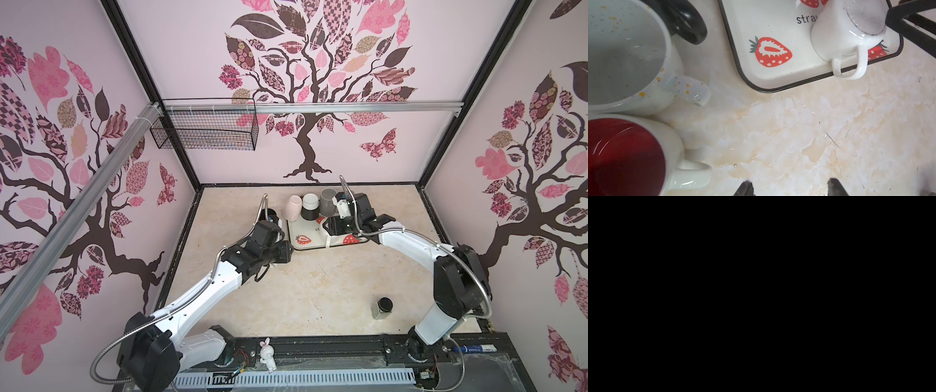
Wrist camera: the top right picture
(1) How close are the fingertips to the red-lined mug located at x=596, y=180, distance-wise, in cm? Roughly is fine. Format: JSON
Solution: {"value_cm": 21}
